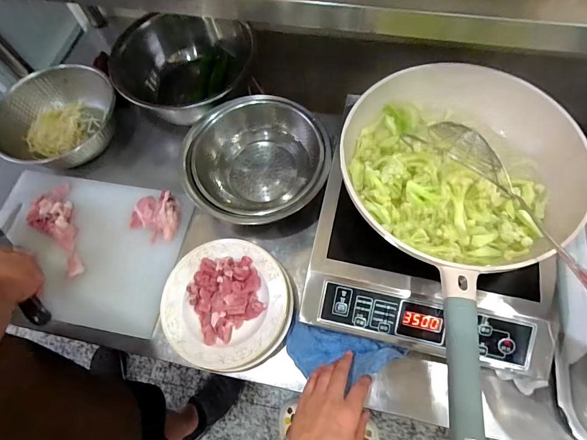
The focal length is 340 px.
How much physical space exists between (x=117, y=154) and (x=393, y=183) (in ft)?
2.012

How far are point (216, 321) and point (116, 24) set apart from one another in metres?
0.936

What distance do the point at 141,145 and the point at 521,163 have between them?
757 mm

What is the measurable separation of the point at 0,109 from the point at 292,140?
0.628m

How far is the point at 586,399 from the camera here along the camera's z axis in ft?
1.581

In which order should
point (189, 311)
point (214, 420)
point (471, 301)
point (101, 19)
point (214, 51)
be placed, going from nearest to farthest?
point (471, 301) → point (189, 311) → point (214, 51) → point (101, 19) → point (214, 420)

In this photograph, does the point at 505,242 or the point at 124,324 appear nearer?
the point at 505,242

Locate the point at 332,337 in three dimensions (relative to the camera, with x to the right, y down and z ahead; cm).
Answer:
(6.4, 19.2, 56.0)

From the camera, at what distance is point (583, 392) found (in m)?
0.485

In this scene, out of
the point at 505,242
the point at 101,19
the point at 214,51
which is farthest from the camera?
the point at 101,19

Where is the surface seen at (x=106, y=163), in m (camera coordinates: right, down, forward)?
(-0.411, -0.123, 0.759)

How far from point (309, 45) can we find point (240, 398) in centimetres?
118.5

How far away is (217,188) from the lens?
66.1 cm

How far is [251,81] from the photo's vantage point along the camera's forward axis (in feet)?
2.607

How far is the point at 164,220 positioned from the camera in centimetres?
63.3

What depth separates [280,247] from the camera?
0.644 meters

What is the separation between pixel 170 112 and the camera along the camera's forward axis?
27.59 inches

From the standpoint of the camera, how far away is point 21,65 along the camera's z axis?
29.73 inches

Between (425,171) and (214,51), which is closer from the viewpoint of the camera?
(425,171)

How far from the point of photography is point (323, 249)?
0.532 m

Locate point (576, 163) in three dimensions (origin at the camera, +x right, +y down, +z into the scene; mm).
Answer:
(390, -78, 473)

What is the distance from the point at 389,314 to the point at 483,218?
0.185 metres

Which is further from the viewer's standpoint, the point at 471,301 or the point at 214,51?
the point at 214,51
